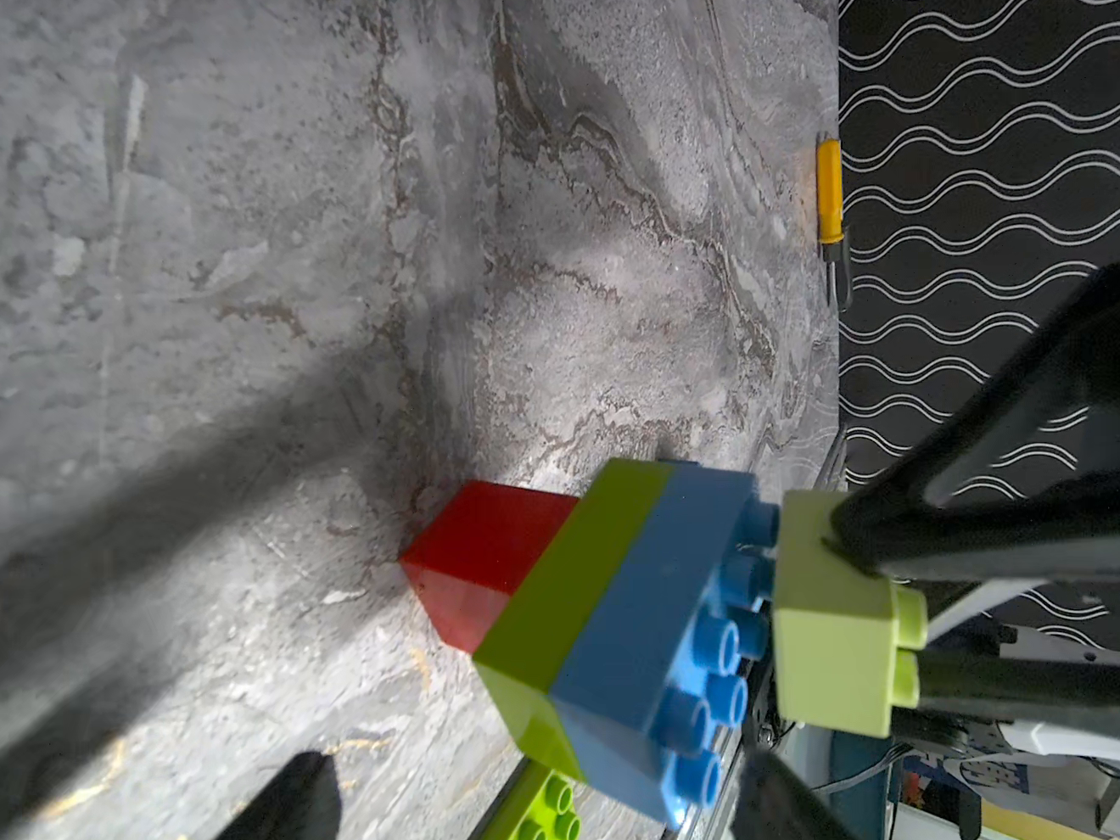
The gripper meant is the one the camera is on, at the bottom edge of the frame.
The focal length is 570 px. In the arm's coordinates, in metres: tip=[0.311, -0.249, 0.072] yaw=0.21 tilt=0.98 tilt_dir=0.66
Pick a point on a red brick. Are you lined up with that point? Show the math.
Red brick: at (487, 546)
Going straight down, the gripper lands at: (327, 681)
Gap right in the image: about 0.031 m
Gap up in the image: about 0.027 m
Image right, in the arm's axes = (cos(yaw), sin(yaw)) = (cos(0.21), sin(0.21)) = (0.978, 0.208)
Image up, in the arm's axes = (-sin(yaw), cos(yaw)) = (-0.208, 0.978)
Move = gap right * image right + gap up * image up = 0.031 * (0.978, 0.208) + 0.027 * (-0.208, 0.978) = (0.025, 0.033) m
Goal = tip + move = (0.311, -0.249) + (0.025, 0.033) = (0.336, -0.216) m
Length of the move = sqrt(0.025^2 + 0.033^2) = 0.041 m
Lined up (within 0.02 m)? 0.041 >= 0.02, so no
